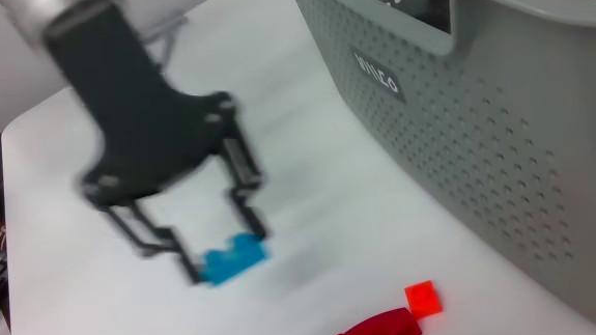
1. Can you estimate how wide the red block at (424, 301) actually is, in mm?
16 millimeters.
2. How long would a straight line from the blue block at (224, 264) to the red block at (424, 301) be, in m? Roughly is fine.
0.11 meters.
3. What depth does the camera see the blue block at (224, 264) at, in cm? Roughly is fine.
34 centimeters.
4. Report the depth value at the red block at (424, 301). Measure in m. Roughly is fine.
0.34 meters.
